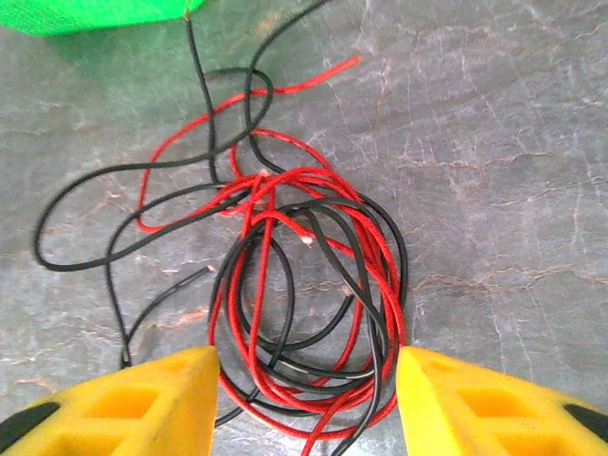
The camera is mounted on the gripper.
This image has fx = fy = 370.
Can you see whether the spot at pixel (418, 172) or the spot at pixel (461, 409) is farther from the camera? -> The spot at pixel (418, 172)
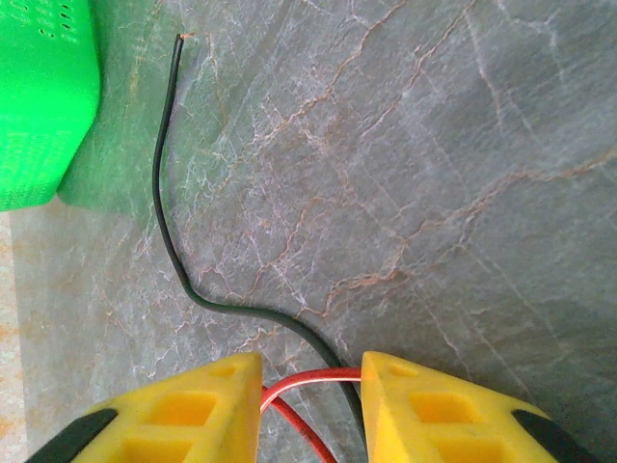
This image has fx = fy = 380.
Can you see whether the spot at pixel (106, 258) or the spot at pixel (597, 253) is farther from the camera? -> The spot at pixel (106, 258)
